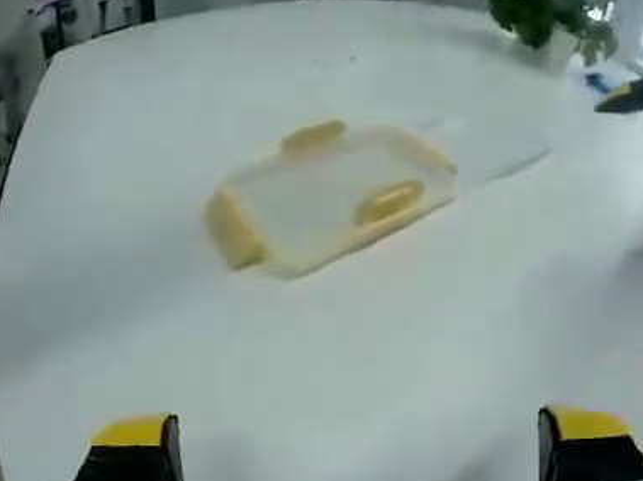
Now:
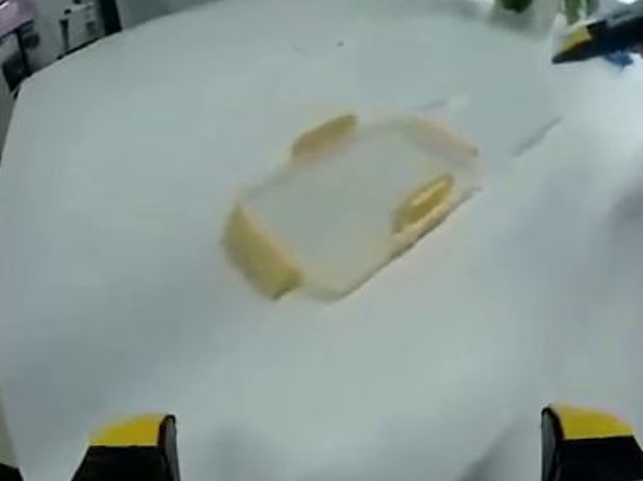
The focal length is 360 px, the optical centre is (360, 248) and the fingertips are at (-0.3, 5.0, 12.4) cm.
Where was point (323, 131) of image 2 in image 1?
[312, 132]
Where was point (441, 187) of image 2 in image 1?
[408, 191]
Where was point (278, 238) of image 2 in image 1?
[253, 221]
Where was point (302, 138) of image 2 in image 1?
[292, 135]
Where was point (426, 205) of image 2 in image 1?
[390, 206]
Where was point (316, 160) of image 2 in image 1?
[303, 158]
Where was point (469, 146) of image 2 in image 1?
[447, 162]
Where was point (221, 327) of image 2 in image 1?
[186, 288]
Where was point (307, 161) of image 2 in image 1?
[295, 159]
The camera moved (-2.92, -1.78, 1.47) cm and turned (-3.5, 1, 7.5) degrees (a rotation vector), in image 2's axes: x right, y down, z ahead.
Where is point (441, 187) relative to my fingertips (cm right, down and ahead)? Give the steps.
In image 1: (408, 191)
Lens distortion: small
Corrected for the turn = (408, 191) rotated by (3.5, -1, -7.5) degrees = (393, 163)
Parallax in x = 393 - 441 = -48 px
Pixels from centre = 393 - 360 = 33 px
Depth = (focal length × move right - pixels from centre × move ahead) / parallax = (360 × (-2.92) - 33 × 1.47) / (-48) = (-1051.2 - 48.51) / (-48) = -1099.71 / (-48) = 22.9 cm
Right of the camera ≈ 5.3 cm
Down from the camera ≈ -4.0 cm
From the fingertips = (right, down, depth) - fingertips = (5.3, -4.0, 22.9) - (-0.3, 5.0, 12.4) = (5.6, -9.0, 10.5) cm
Between the fingers? no
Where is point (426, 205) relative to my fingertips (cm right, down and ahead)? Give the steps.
In image 1: (390, 206)
Lens distortion: small
Corrected for the turn = (390, 206) rotated by (3.5, -1, -7.5) degrees = (377, 180)
Parallax in x = 377 - 426 = -49 px
Pixels from centre = 377 - 360 = 17 px
Depth = (focal length × move right - pixels from centre × move ahead) / parallax = (360 × (-2.92) - 17 × 1.47) / (-49) = (-1051.2 - 24.99) / (-49) = -1076.19 / (-49) = 22.0 cm
Right of the camera = (x - centre x) × depth / focal length = (426 - 360) × 22.0 / 360 = 4.0 cm
Down from the camera = (y - centre y) × depth / focal length = (205 - 248) × 22.0 / 360 = -2.6 cm
From the fingertips = (right, down, depth) - fingertips = (4.0, -2.6, 22.0) - (-0.3, 5.0, 12.4) = (4.3, -7.6, 9.6) cm
Between the fingers? no
